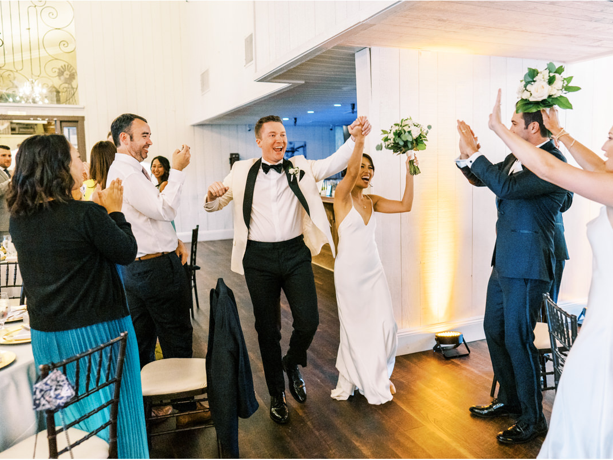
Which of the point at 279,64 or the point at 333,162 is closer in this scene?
the point at 333,162

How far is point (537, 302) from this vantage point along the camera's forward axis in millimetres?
2901

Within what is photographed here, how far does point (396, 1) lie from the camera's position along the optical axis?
112 inches

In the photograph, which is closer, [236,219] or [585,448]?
[585,448]

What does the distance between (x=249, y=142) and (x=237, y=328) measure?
33.8 ft

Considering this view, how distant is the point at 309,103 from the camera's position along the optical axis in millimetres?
8375

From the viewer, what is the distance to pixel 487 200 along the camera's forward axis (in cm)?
455

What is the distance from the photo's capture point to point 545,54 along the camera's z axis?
14.2 feet

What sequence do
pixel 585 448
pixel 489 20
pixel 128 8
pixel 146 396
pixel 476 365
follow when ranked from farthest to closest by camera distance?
1. pixel 128 8
2. pixel 476 365
3. pixel 489 20
4. pixel 146 396
5. pixel 585 448

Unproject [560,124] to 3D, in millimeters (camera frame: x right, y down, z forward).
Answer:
(2430, -1008, 4663)

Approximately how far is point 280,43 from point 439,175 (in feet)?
6.39

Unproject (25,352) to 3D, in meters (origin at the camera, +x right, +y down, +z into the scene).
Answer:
(-1.31, 0.57, 2.31)

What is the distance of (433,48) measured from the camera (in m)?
4.07

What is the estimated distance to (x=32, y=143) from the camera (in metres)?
2.01

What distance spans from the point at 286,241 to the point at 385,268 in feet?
4.20

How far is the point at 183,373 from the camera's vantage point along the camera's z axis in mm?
2712

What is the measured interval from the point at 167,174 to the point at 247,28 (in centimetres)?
277

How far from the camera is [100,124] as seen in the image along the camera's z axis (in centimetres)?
1089

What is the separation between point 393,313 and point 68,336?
251 centimetres

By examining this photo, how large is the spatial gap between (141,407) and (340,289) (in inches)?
62.7

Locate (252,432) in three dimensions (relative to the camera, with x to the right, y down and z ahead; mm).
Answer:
(-334, 1254, 3056)

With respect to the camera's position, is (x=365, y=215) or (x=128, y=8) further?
(x=128, y=8)

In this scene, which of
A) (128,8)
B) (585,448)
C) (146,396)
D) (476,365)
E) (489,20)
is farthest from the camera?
(128,8)
